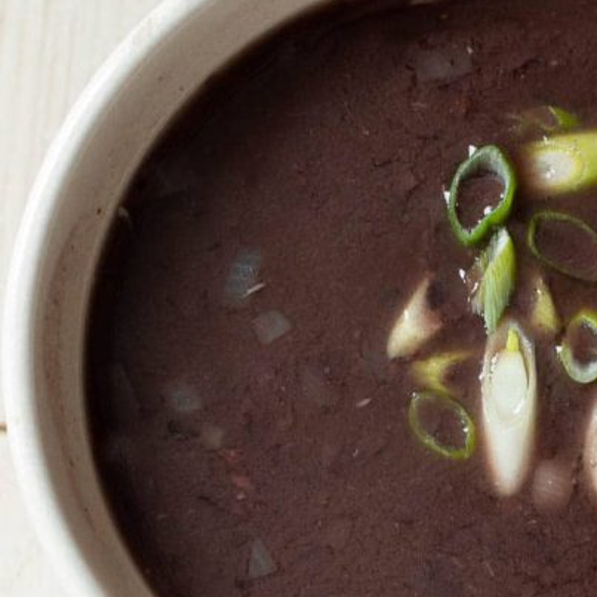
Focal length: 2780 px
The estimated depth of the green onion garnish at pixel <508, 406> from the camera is 448 mm.
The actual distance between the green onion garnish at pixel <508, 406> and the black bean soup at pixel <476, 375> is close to 7 mm.
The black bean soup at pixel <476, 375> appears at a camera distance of 448 mm.
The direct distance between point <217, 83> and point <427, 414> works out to 64 mm.
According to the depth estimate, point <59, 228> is 444 mm from the camera.
